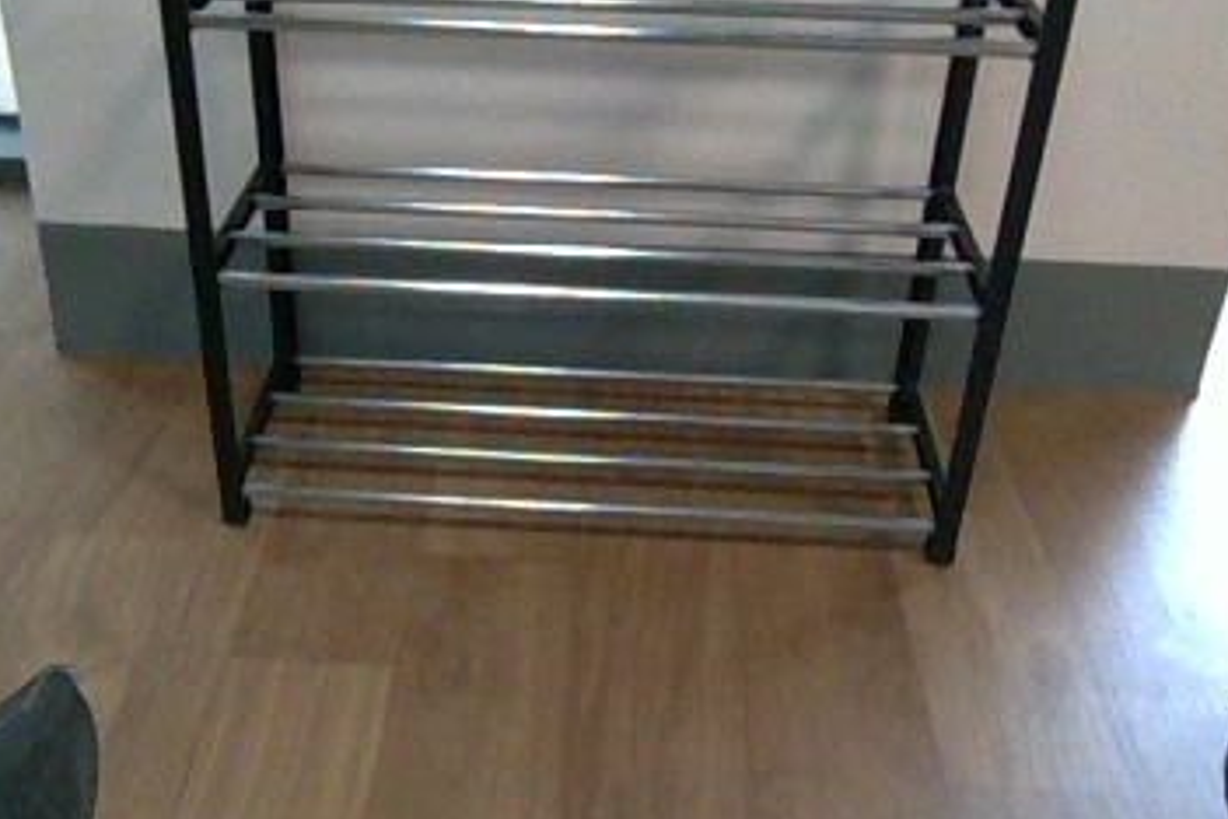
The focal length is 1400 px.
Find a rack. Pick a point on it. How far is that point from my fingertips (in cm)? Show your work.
Where the fingertips would meet: pixel (645, 718), depth ~ 10.2 cm
Rack: pixel (449, 432), depth ~ 105.5 cm
Ahead = object depth - fingertip depth = 105.5 - 10.2 = 95.3 cm
Right of the fingertips ~ -6.4 cm
Down from the fingertips ~ -1.5 cm
Straight-line distance = sqrt(ahead**2 + right**2 + down**2) = sqrt(95.3**2 + (-6.4)**2 + (-1.5)**2) = 95.5 cm
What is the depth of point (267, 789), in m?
0.753
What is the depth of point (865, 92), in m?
1.011
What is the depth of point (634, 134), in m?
1.043
